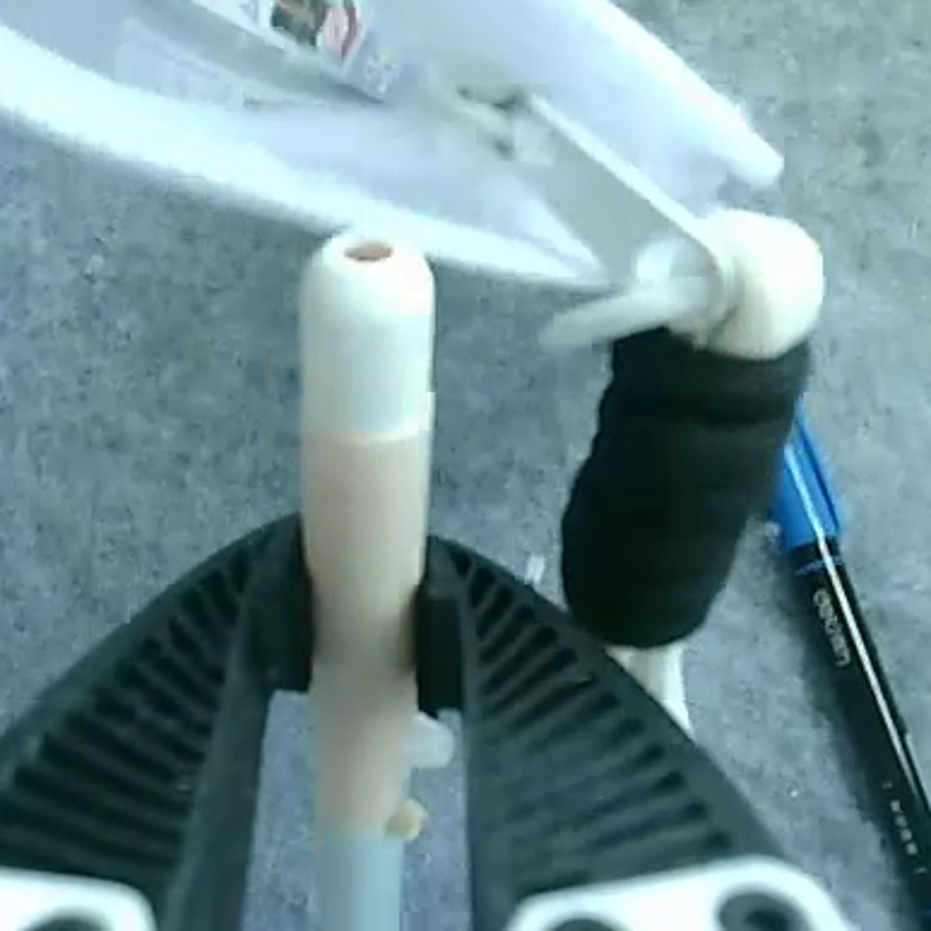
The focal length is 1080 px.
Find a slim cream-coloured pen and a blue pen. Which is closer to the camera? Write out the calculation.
Slim cream-coloured pen: pixel (369, 294), depth ~ 10.7 cm
Blue pen: pixel (802, 511), depth ~ 23.0 cm
Compare the depths: 10.7 < 23.0
Closer to the camera: slim cream-coloured pen
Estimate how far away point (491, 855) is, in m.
0.081
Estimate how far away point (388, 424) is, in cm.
11.3
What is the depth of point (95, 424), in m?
0.252
